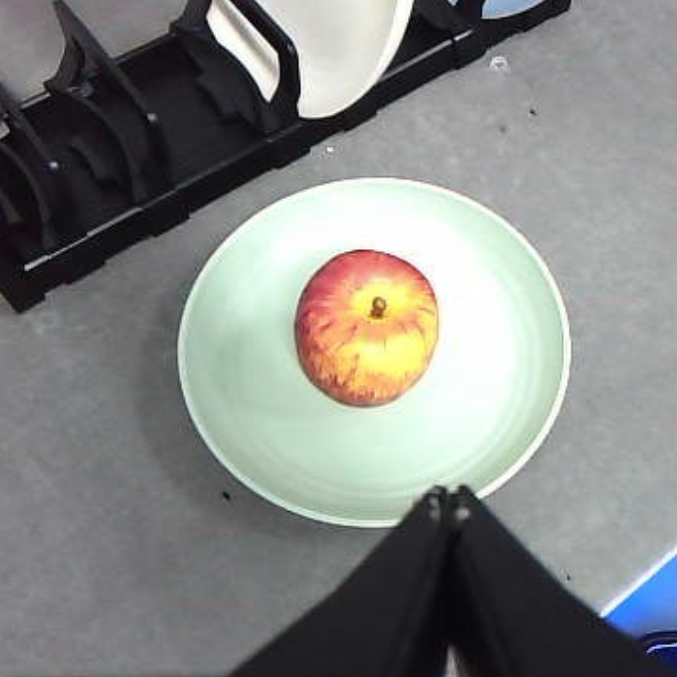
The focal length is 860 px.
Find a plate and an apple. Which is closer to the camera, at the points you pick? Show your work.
Plate: at (490, 358), depth: about 45.8 cm
Apple: at (369, 326), depth: about 39.5 cm
Comparison: 39.5 < 45.8
Closer: apple
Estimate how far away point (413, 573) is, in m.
0.100
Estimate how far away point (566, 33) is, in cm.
57.9
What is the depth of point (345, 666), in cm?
8.1
